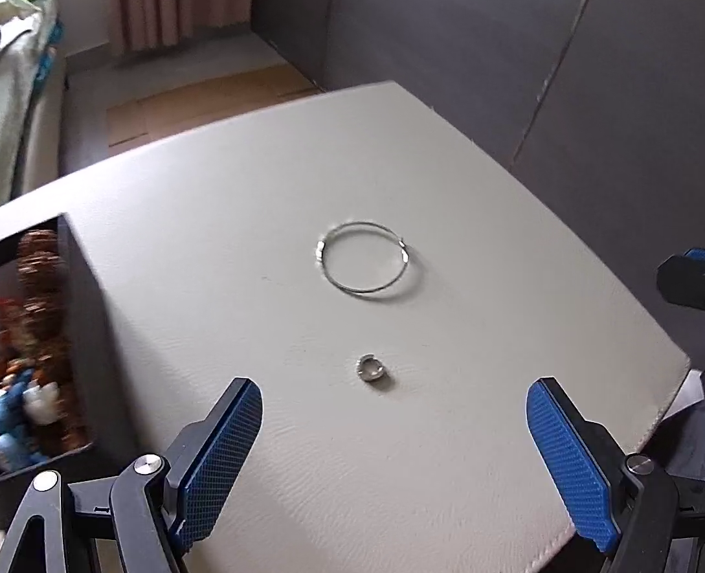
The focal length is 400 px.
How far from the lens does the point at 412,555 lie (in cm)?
13.5

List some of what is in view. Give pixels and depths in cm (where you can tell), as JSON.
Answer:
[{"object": "silver bangle", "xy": [369, 258]}, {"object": "open black box", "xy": [85, 303], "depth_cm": 14.5}, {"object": "small ring", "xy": [371, 370]}]

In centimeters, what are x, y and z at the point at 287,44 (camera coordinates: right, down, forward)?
(-25.1, -85.6, 122.7)

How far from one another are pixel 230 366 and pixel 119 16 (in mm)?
1547

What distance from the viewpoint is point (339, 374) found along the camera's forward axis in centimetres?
18.4

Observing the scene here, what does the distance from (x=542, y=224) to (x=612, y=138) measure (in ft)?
1.238

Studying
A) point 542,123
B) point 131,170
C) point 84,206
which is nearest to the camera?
point 84,206

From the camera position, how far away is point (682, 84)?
339 millimetres

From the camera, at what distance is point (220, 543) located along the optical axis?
13.2 centimetres

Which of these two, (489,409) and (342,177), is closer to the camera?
(489,409)

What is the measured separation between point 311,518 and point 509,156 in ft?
2.275

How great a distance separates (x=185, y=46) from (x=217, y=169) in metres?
1.529

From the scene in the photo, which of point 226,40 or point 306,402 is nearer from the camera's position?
point 306,402

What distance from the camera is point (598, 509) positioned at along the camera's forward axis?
2.32 inches

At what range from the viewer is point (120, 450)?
0.388 ft

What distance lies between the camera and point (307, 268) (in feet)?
0.713

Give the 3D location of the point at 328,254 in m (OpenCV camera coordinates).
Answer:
(-0.014, -0.018, 0.225)

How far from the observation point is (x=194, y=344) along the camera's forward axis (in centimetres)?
18.4
